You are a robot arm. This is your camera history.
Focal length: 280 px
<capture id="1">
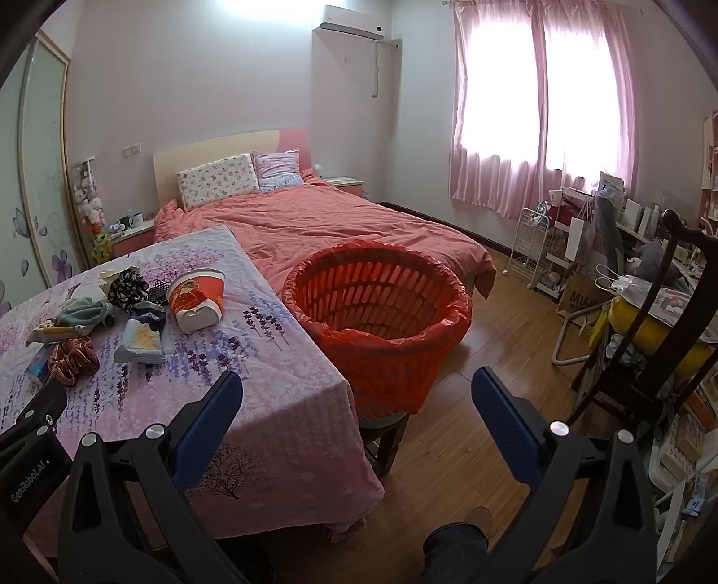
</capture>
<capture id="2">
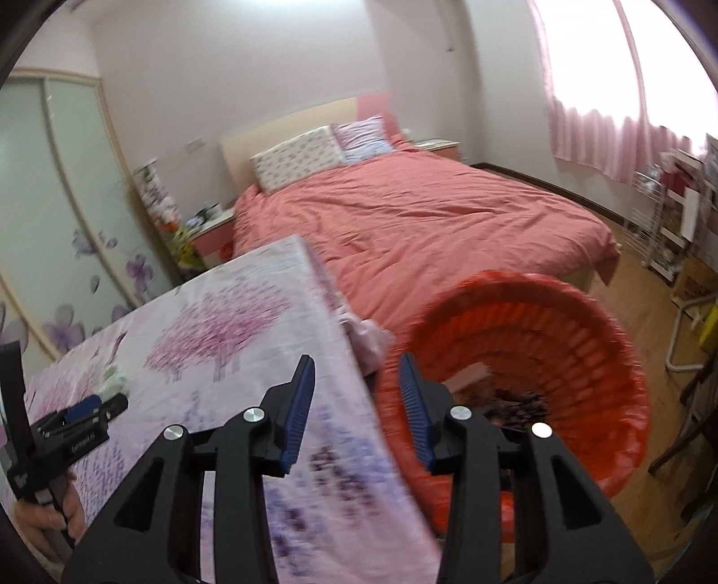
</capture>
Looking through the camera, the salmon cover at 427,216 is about 41 in away.
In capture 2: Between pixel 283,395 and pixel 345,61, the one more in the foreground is pixel 283,395.
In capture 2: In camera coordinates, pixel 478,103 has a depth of 90 in.
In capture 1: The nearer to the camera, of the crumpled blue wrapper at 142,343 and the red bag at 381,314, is the crumpled blue wrapper.
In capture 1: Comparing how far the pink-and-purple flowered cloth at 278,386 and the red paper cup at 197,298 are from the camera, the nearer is the pink-and-purple flowered cloth.
